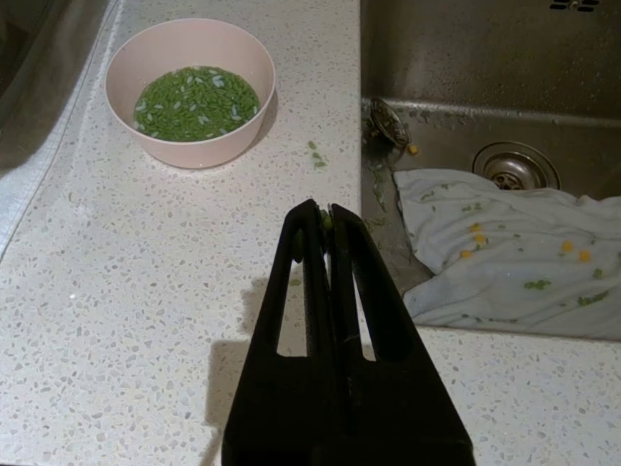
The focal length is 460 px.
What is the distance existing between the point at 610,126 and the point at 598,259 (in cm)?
22.2

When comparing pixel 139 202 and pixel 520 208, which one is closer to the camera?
pixel 139 202

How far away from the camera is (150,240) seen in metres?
0.328

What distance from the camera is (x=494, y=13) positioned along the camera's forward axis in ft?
1.724

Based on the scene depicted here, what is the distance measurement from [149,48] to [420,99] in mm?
387

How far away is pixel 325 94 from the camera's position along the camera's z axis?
0.386 meters

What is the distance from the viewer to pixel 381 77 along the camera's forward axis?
0.602 meters

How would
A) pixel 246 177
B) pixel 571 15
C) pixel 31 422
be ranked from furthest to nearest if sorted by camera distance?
pixel 571 15, pixel 246 177, pixel 31 422

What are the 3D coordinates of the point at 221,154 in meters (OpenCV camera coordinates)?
(-0.067, -0.058, 0.338)

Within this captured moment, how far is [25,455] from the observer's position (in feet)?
0.862

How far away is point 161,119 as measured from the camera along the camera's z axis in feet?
1.175

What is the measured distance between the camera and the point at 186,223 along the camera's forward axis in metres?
0.335

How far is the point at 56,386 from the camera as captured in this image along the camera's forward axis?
0.920 ft

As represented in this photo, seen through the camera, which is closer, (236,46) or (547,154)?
(236,46)

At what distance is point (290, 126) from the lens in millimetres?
373

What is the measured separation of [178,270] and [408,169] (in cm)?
37.1

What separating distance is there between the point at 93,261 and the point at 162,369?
3.73 inches

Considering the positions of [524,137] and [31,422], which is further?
[524,137]

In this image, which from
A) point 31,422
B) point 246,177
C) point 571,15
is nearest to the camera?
point 31,422

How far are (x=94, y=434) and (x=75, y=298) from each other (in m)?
0.091

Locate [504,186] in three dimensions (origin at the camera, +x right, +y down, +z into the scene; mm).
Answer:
(245, -59, 606)

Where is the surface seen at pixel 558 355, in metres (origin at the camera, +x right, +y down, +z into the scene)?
(0.159, 0.079, 0.307)

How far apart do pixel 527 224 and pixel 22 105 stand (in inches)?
21.16
